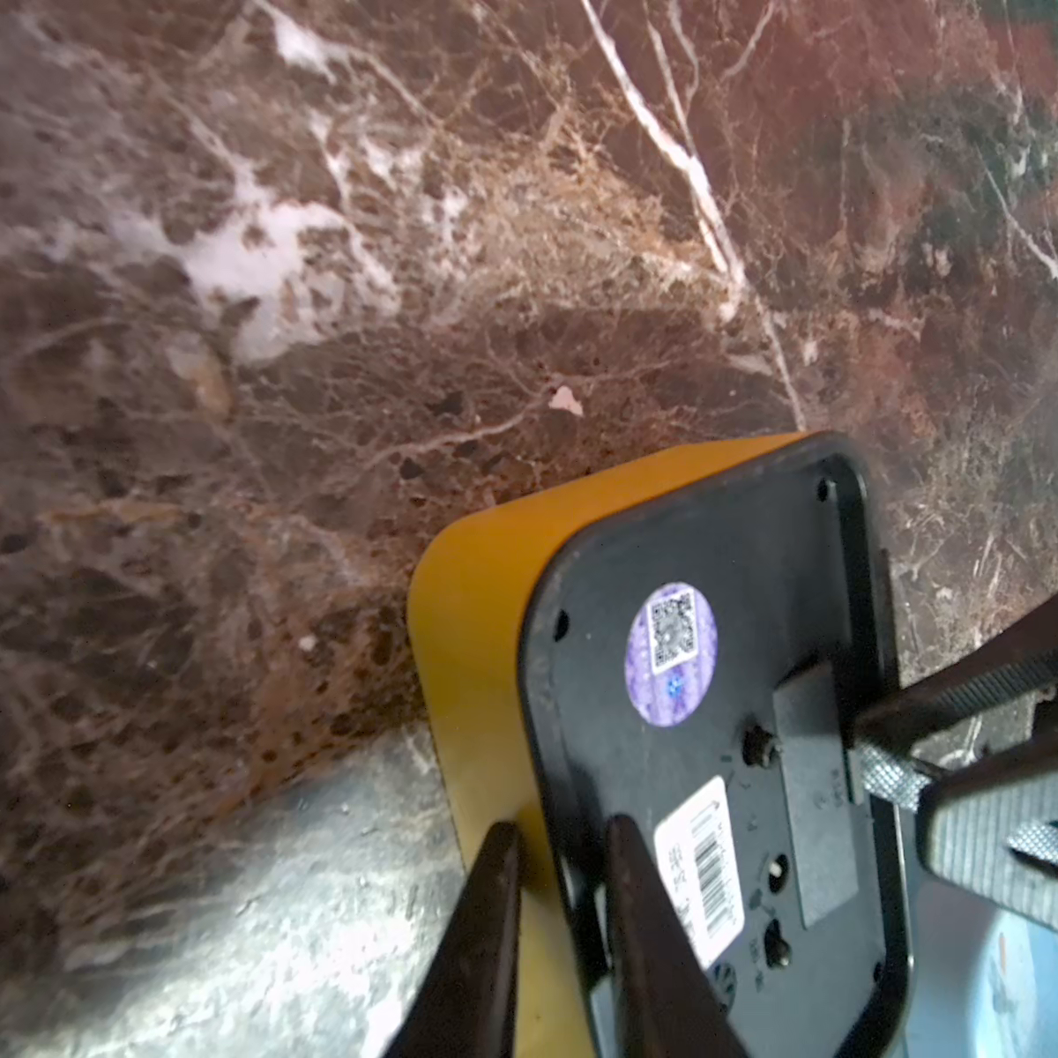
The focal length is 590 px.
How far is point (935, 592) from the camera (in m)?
0.253
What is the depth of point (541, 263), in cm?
12.9
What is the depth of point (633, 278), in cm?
14.5
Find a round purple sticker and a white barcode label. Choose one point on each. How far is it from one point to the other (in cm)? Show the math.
Round purple sticker: pixel (670, 644), depth: about 10.3 cm
White barcode label: pixel (693, 835), depth: about 10.8 cm
Gap in the image plane: about 3.4 cm
Depth gap = 10.8 - 10.3 = 0.5 cm
Total distance = sqrt(gap in the image plane^2 + depth gap^2) = sqrt(3.4^2 + 0.5^2) = 3.4 cm
